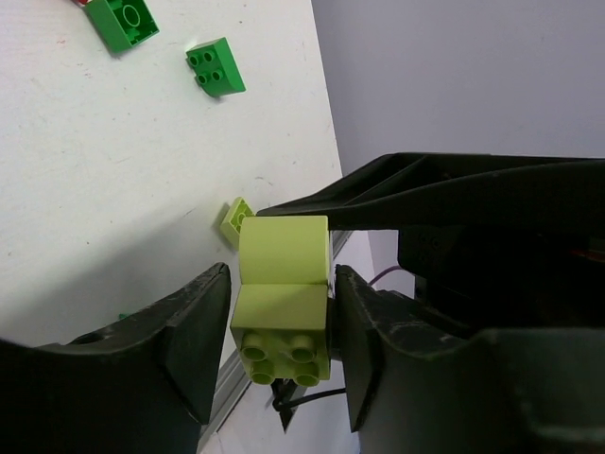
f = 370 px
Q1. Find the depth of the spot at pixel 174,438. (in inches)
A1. 3.3 in.

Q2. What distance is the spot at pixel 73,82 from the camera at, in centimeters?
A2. 23.3 cm.

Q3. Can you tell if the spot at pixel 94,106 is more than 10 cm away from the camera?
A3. Yes.

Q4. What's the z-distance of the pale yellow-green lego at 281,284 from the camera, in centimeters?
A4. 13.3 cm.

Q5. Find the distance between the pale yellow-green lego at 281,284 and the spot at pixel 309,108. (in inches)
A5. 17.1 in.

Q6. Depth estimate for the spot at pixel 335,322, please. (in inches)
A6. 5.6 in.

